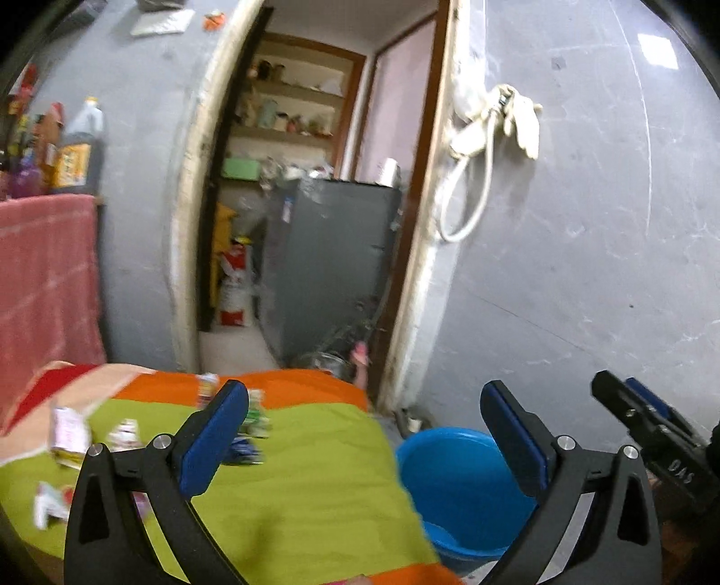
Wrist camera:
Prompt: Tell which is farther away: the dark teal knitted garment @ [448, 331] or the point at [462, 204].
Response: Not visible.

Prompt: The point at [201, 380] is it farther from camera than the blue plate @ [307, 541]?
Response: No blue plate visible.

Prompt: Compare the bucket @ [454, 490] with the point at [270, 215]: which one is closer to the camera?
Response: bucket @ [454, 490]

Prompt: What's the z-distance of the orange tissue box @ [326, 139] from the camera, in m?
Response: Not visible.

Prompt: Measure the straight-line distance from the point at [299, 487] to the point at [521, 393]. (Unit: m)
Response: 0.68

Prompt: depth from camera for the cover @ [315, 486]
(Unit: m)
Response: 0.20

